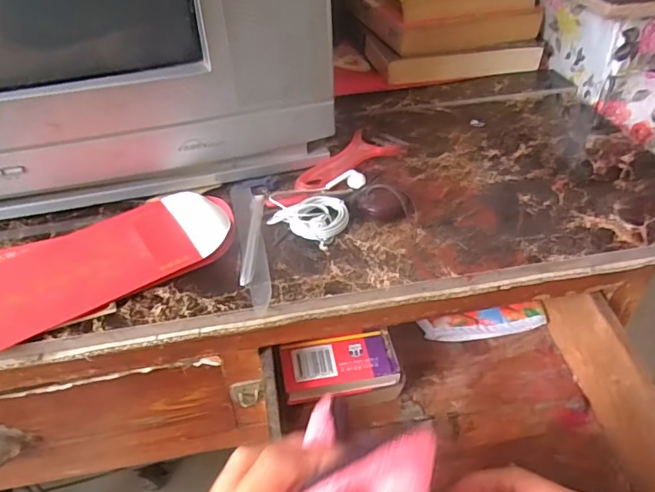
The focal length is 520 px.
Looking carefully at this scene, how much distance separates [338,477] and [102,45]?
1.729 ft

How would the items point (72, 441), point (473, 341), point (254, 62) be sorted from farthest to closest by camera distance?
point (473, 341) > point (72, 441) > point (254, 62)

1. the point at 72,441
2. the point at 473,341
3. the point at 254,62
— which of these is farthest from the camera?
the point at 473,341

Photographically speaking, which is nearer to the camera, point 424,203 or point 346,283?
point 346,283

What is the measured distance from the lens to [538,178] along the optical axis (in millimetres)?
451

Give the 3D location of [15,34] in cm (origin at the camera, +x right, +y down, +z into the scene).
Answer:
(-34.6, -23.5, 57.4)

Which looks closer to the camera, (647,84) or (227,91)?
(227,91)

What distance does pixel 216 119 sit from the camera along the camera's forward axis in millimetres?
418

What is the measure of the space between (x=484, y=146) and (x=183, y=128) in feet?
0.91

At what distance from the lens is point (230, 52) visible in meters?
0.39

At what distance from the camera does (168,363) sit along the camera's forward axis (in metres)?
0.42

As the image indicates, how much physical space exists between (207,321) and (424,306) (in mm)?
186

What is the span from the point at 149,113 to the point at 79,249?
0.379 feet

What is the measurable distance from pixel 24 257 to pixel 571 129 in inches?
19.81

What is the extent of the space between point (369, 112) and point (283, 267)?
0.846 feet

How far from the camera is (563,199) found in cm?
42.8

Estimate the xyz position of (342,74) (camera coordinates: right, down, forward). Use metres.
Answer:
(0.019, -0.212, 0.639)

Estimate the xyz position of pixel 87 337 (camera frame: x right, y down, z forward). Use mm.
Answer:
(-155, 59, 332)

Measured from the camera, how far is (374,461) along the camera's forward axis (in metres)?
0.23

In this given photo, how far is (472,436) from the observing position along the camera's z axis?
488 mm

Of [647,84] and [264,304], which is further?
[647,84]

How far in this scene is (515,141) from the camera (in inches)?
19.76

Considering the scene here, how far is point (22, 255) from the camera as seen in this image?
15.19 inches
